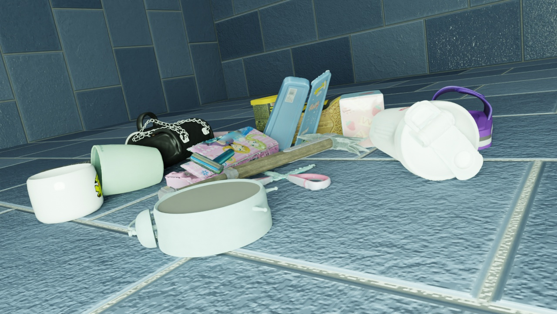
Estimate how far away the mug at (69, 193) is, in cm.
60.7
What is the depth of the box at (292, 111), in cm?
82.9
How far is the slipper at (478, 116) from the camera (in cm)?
69.9
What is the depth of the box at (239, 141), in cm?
67.9
